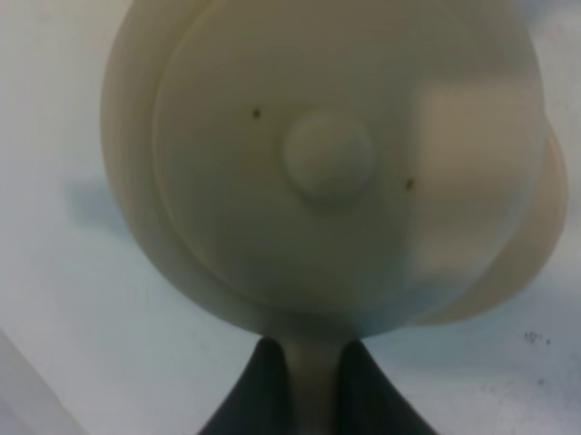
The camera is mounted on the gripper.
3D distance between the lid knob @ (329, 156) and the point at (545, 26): 4.2 inches
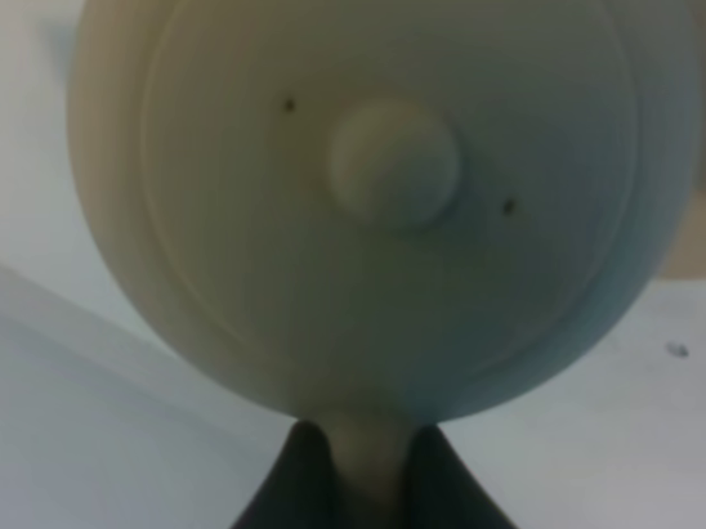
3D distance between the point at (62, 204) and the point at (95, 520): 6.3 inches
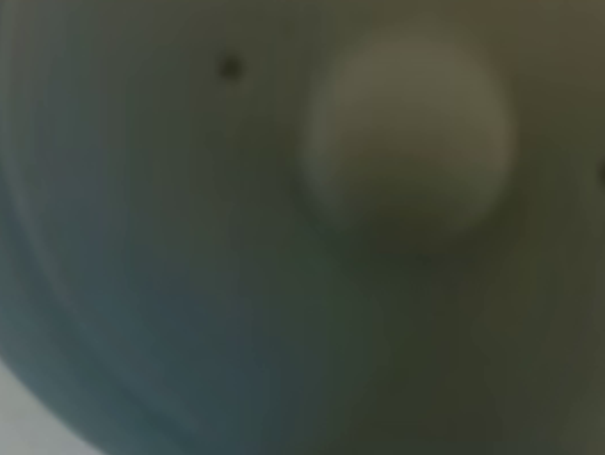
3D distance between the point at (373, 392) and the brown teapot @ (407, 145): 0.8 inches
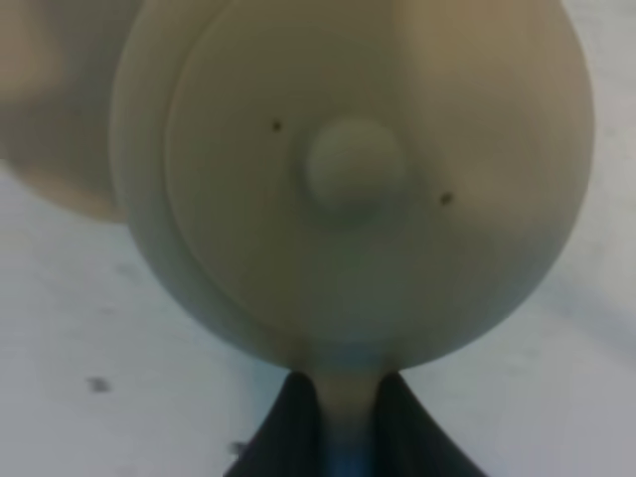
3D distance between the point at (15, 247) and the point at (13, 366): 2.4 inches
